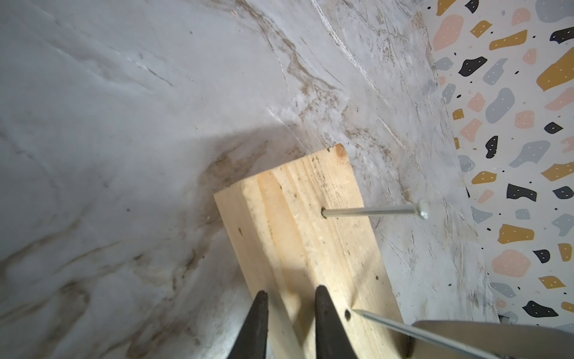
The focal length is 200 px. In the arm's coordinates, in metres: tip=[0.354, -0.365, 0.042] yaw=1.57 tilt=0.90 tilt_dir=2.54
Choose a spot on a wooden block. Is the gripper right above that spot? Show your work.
Wooden block: at (297, 251)
Going straight down, the gripper lands at: (283, 301)
Error right in the picture ≈ 0.001 m
Error up in the picture ≈ 0.022 m
Picture right, in the arm's axes = (cos(yaw), sin(yaw)) = (cos(1.57), sin(1.57)) = (0.001, 1.000)
Picture up, in the arm's axes = (-sin(yaw), cos(yaw)) = (-1.000, 0.001)
Move = error right × picture right + error up × picture up = 0.001 × (0.001, 1.000) + 0.022 × (-1.000, 0.001) = (-0.022, 0.001) m
New position = tip + move = (0.354, -0.365) + (-0.022, 0.001) = (0.332, -0.364) m
Length of the move = √((-0.022)² + 0.001²) = 0.022 m
Lined up (within 0.02 m)? 0.022 ≥ 0.02, so no
